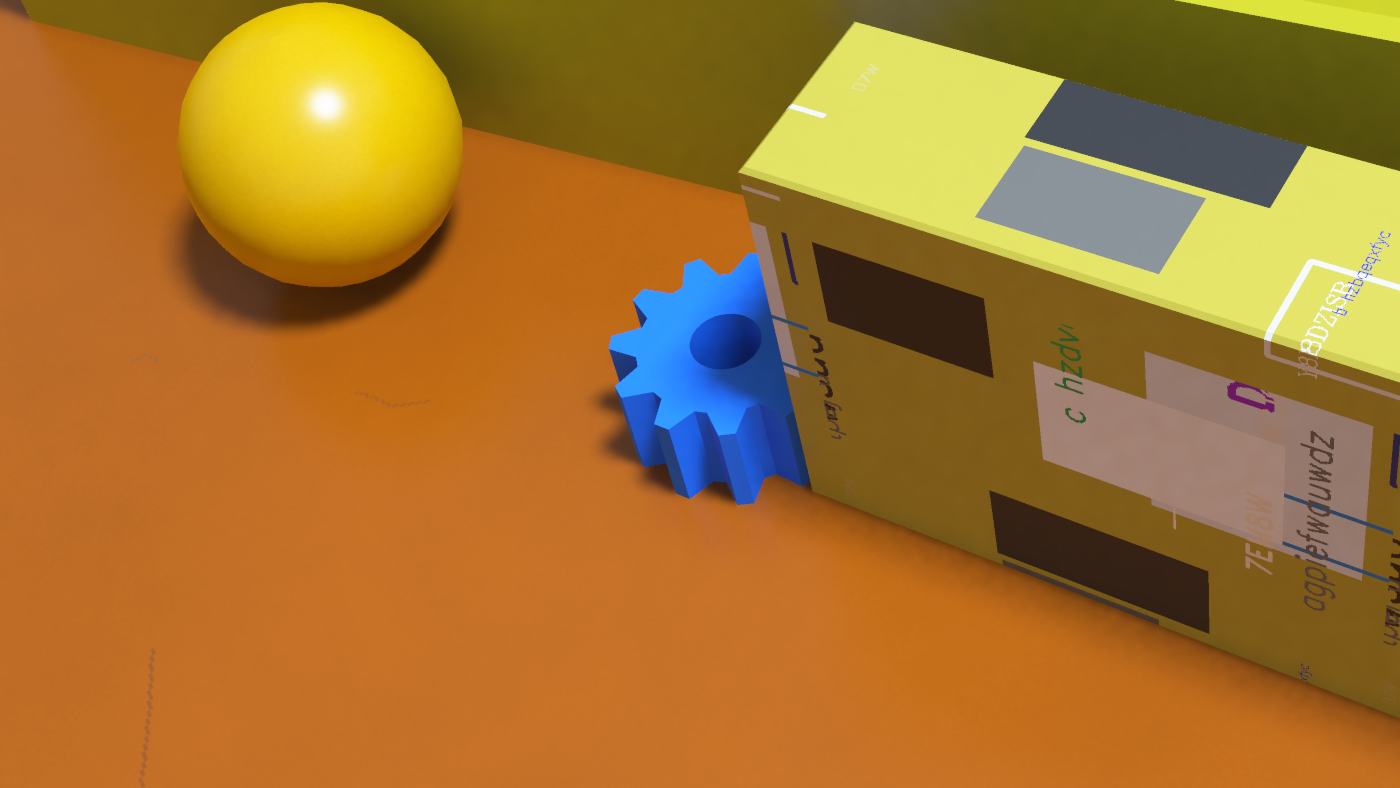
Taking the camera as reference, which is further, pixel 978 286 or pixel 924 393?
pixel 924 393

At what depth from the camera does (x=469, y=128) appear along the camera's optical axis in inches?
19.53

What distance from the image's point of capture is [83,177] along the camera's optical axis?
20.02 inches

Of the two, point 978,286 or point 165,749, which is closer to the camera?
point 978,286

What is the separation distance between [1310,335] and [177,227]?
0.27 m

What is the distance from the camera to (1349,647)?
35.8 centimetres

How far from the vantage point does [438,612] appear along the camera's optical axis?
41.4cm

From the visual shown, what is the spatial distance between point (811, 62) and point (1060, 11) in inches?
2.24

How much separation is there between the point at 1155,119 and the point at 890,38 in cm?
4.7

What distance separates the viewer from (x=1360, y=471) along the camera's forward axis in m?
0.32

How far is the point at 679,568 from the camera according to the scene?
41.1 cm

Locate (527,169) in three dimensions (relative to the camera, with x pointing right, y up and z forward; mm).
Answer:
(-37, 48, 484)

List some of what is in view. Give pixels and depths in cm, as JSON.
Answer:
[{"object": "ball", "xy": [320, 145], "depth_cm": 43.0}]

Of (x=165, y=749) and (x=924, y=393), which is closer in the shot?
(x=924, y=393)

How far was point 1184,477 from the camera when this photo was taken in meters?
0.35

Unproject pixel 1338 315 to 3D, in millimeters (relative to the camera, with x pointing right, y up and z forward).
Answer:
(88, 11, 313)

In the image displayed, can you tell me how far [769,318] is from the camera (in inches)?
16.42

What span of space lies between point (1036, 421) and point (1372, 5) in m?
0.16
